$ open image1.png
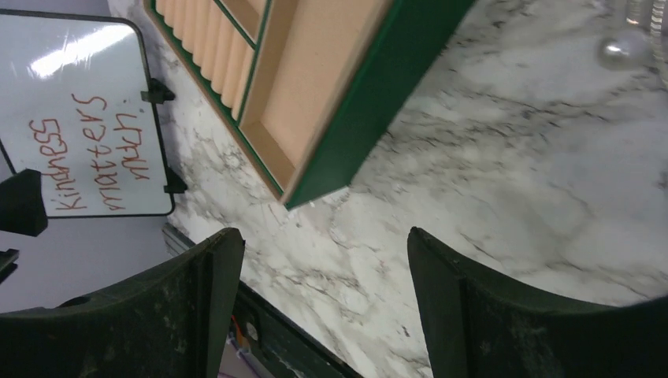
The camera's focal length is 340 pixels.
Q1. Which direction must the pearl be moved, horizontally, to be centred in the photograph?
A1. left

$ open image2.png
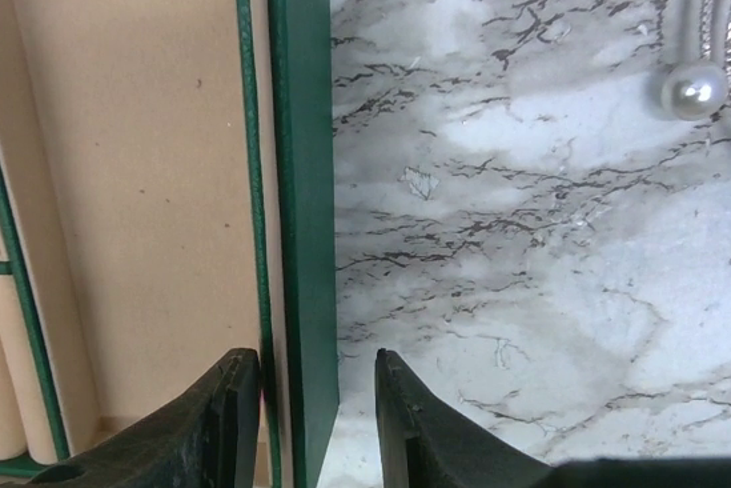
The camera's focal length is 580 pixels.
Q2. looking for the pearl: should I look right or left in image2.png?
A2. right

